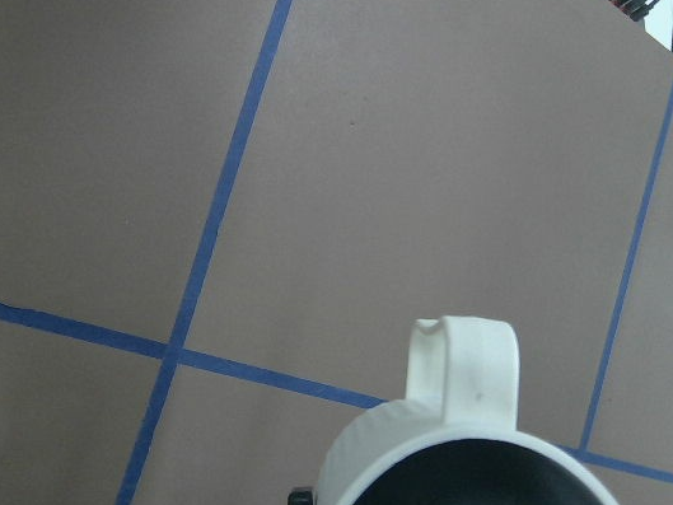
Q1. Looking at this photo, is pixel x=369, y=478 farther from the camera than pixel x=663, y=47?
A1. nope

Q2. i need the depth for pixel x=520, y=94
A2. Close to 49.7 centimetres.

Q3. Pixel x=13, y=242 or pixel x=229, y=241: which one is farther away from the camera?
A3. Pixel x=229, y=241 is more distant.

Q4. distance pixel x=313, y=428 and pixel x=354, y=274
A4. 11.2 centimetres

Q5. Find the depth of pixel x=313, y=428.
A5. Pixel x=313, y=428 sits about 41.2 centimetres away.

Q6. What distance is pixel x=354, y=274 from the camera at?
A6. About 42.5 centimetres.

